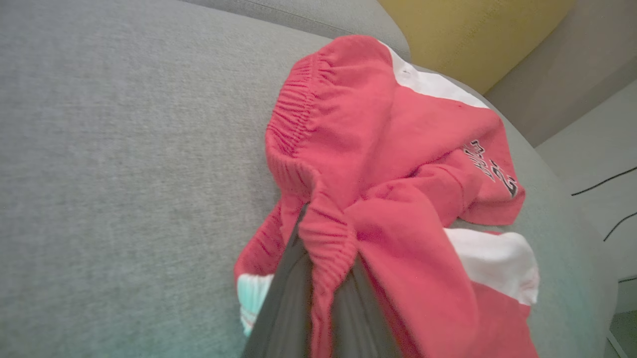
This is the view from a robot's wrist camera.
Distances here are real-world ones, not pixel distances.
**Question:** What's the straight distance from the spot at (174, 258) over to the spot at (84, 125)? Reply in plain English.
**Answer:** The distance of the spot at (174, 258) from the spot at (84, 125) is about 83 mm.

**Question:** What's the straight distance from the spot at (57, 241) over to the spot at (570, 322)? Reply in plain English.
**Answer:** The distance of the spot at (57, 241) from the spot at (570, 322) is about 383 mm.

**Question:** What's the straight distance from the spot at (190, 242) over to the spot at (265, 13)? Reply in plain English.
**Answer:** The distance of the spot at (190, 242) from the spot at (265, 13) is about 442 mm.

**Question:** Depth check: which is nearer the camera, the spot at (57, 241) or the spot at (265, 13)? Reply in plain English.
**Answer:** In the depth comparison of the spot at (57, 241) and the spot at (265, 13), the closer one is the spot at (57, 241).

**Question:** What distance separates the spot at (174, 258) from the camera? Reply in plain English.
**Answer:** The camera depth at the spot at (174, 258) is 101 mm.

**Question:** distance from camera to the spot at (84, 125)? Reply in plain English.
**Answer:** The distance between the camera and the spot at (84, 125) comes out to 115 mm.

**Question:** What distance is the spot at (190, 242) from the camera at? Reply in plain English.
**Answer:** Looking through the camera, the spot at (190, 242) is about 108 mm away.

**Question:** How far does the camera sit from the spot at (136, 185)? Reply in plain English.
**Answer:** In camera coordinates, the spot at (136, 185) has a depth of 110 mm.

